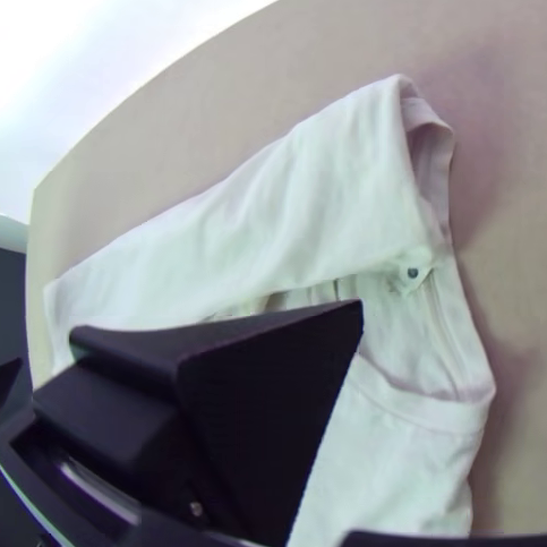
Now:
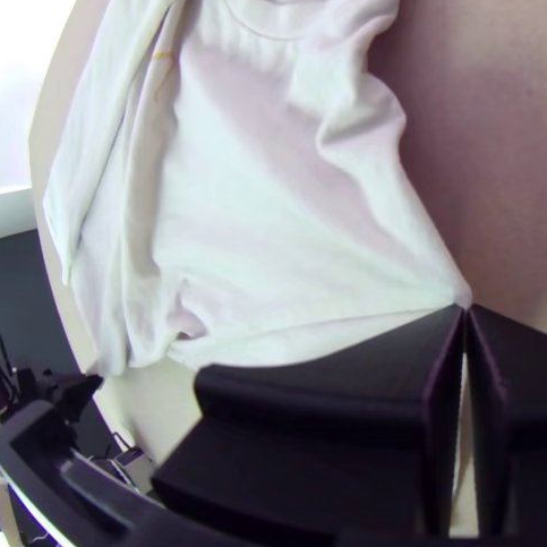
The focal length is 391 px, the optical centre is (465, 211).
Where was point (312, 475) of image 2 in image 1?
on the gripper
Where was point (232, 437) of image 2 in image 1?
on the gripper
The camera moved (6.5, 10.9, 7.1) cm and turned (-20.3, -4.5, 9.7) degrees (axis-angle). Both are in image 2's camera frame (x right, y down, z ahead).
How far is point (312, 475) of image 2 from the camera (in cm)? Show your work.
Same point in image 1: it moves with the camera, so can't triangulate
Depth by eye: about 3.1 cm
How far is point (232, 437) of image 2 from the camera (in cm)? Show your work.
Same point in image 1: it moves with the camera, so can't triangulate
Depth by eye: about 3.4 cm
